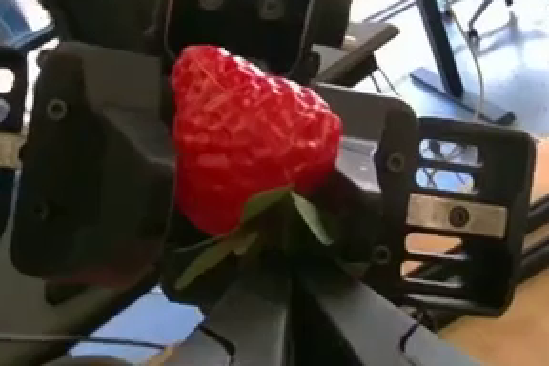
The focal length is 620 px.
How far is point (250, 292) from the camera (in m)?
0.085
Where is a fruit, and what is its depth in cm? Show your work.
Position in the image: (256, 124)
Edges: (174, 141), (340, 135)
Span in pixels = √((340 − 174)² + (141 − 135)²) = 166 px
True span ≈ 3.0 cm
Depth = focal length × true span / span in pixels = 620 × 3.0 / 166 = 11.2 cm
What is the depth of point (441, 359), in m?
0.066
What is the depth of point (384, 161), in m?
0.165
